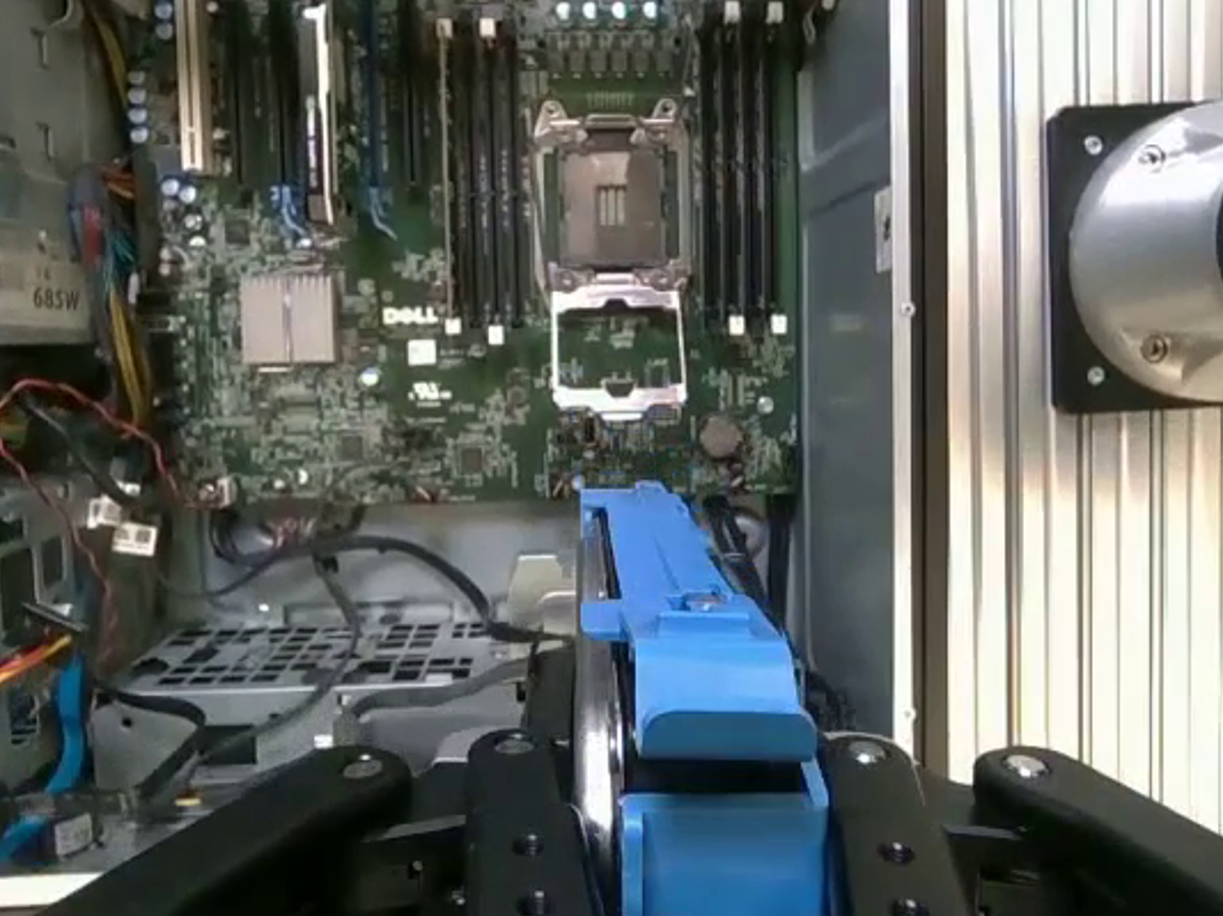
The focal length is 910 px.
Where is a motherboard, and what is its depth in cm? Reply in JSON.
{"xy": [466, 138], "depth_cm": 44.1}
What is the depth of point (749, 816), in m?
0.10
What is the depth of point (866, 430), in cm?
35.0
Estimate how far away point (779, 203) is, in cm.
44.9
